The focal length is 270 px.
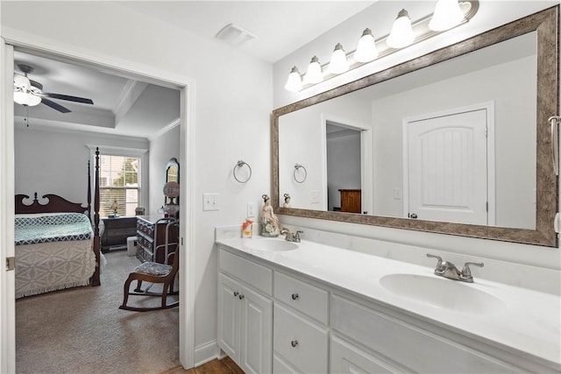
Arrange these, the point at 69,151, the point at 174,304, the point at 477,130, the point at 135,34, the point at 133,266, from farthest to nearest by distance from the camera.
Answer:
the point at 69,151 → the point at 133,266 → the point at 174,304 → the point at 135,34 → the point at 477,130

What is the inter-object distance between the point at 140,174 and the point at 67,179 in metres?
1.31

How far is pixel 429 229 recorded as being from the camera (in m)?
1.38

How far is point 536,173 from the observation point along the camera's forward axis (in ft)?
3.53

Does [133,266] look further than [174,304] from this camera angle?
Yes

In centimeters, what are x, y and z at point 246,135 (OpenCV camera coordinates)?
(-28, -43, 221)

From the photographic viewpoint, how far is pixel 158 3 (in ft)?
5.36

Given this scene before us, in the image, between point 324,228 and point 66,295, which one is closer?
point 324,228

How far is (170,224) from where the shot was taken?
363cm

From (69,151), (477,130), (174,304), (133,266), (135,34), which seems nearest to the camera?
(477,130)

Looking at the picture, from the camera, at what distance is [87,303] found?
2957mm

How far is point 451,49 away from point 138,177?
6.26m

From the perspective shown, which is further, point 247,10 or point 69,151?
point 69,151

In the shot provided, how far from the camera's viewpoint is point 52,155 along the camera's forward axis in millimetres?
4973

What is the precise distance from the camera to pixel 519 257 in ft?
3.65

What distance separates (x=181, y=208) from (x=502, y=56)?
6.58ft

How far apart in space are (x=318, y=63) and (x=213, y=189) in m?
1.19

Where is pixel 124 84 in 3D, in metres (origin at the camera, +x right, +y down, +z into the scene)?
(-2.08, -1.37, 3.56)

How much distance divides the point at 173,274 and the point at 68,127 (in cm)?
404

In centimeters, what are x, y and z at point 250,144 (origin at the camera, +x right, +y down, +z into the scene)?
(-25, -35, 223)

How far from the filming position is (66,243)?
3.38 metres

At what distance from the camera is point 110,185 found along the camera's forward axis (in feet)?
18.7

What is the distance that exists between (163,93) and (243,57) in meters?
1.54
